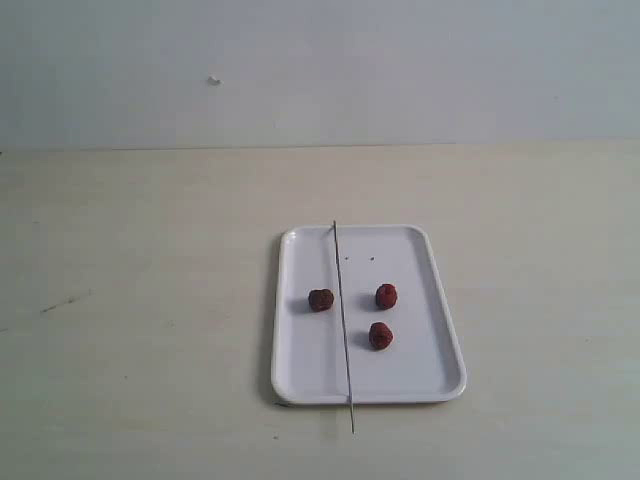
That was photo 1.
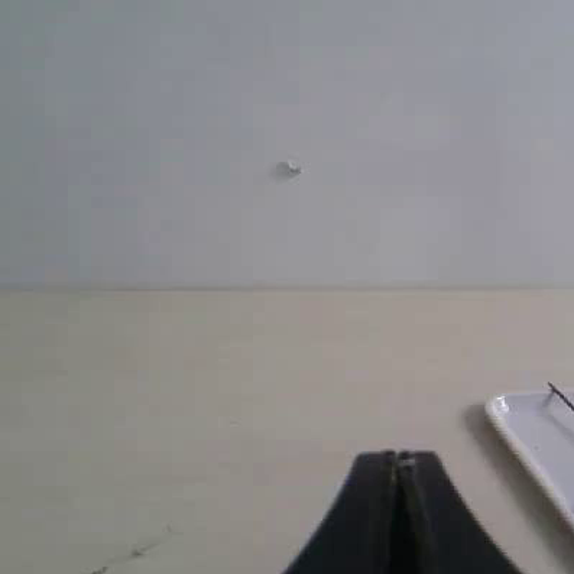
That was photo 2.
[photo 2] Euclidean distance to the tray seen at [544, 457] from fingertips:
40.9 cm
